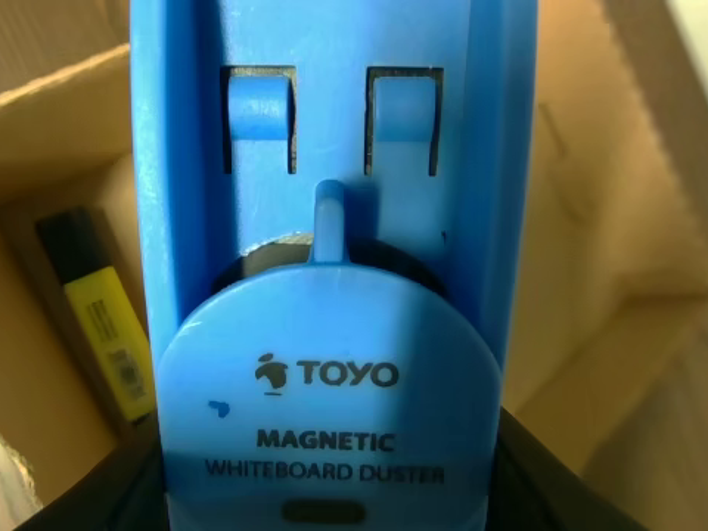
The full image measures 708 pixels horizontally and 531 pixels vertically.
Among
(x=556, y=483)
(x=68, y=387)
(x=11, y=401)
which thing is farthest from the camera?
(x=68, y=387)

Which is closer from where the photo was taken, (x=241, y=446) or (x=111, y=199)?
(x=241, y=446)

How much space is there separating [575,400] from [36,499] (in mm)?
293

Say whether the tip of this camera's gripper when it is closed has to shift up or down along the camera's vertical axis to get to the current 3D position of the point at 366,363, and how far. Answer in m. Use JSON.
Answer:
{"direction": "up", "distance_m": 0.021}

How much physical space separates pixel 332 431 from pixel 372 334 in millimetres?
16

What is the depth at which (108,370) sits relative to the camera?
23.4 centimetres

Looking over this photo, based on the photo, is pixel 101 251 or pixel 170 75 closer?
pixel 170 75

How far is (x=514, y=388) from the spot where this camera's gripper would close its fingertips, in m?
0.25

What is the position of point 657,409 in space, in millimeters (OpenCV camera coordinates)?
(209, 100, 344)

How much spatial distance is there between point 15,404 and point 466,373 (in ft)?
0.56

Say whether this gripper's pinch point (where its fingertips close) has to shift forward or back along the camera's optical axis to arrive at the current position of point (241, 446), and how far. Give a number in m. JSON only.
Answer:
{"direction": "back", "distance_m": 0.027}

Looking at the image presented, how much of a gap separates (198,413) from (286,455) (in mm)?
14

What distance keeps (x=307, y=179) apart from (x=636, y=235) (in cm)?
31.7

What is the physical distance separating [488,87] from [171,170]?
0.05 metres

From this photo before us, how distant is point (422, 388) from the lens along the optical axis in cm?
6.7

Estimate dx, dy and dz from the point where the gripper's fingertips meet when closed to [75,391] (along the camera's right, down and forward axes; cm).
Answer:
(-12.6, 2.6, 12.5)

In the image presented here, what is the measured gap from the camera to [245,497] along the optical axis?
0.230ft

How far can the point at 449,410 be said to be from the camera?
6.7cm

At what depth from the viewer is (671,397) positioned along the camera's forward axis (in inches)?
13.69

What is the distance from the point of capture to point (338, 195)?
0.233 feet

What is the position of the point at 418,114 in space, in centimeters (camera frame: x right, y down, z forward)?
(1.0, -2.3, 7.2)

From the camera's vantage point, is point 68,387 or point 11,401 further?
point 68,387

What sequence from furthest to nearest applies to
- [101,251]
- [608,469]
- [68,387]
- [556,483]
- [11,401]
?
[608,469]
[101,251]
[68,387]
[11,401]
[556,483]

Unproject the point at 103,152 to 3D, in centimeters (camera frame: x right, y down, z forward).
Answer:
(-12.3, -5.6, 22.6)

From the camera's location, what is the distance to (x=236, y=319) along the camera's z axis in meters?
0.06

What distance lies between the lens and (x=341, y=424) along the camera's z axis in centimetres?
6.8

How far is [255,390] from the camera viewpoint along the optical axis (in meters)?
0.07
